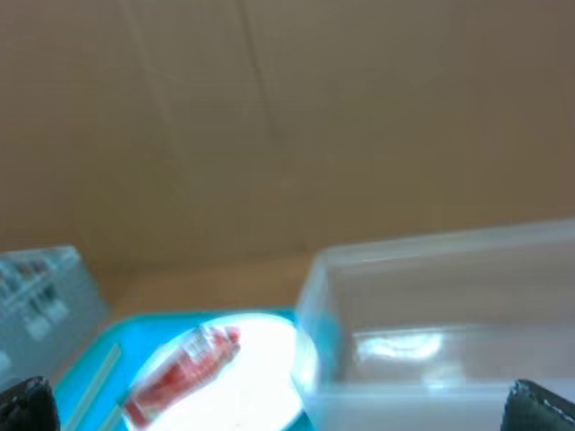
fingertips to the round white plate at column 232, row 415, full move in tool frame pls left by 4.3 centimetres, down by 25.4 centimetres and forward by 24.2 centimetres
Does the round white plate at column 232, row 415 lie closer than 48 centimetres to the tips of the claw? yes
